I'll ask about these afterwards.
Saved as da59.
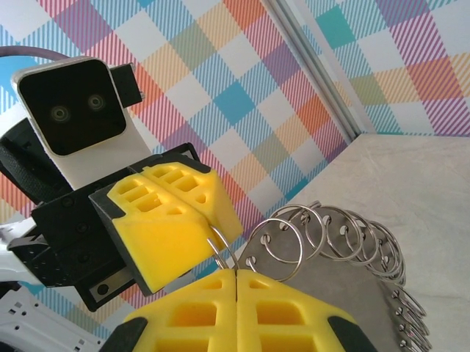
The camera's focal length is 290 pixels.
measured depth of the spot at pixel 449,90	0.554 m
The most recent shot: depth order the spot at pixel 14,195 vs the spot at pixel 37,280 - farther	the spot at pixel 14,195
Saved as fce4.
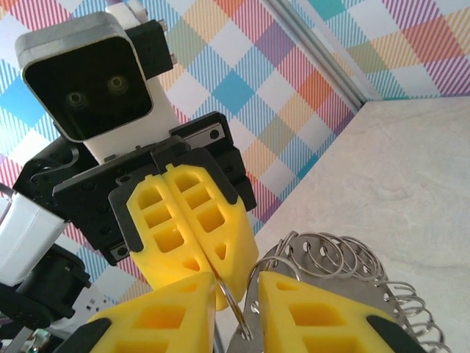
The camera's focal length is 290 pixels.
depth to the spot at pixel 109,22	0.114 m
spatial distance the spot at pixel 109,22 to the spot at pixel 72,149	0.152 m
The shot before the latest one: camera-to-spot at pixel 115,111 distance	0.160 m
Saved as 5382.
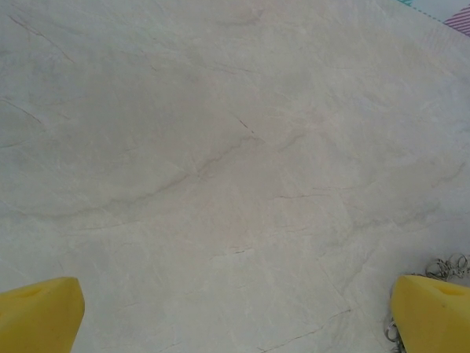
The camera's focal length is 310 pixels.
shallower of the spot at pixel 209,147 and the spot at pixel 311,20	the spot at pixel 209,147
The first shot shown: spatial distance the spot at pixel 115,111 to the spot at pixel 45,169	0.088 m
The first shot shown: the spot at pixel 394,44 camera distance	0.578 m
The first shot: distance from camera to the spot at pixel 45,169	0.205 m
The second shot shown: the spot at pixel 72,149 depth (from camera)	0.236 m
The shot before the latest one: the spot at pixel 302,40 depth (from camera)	0.782 m
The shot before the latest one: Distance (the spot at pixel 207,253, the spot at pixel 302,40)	0.808 m
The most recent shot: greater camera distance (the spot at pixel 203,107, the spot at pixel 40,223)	the spot at pixel 203,107
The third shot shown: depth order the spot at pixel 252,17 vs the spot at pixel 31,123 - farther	the spot at pixel 252,17
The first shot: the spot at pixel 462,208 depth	0.453 m
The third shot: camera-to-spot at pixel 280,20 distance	0.342 m
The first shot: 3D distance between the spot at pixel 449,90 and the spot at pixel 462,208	0.246 m
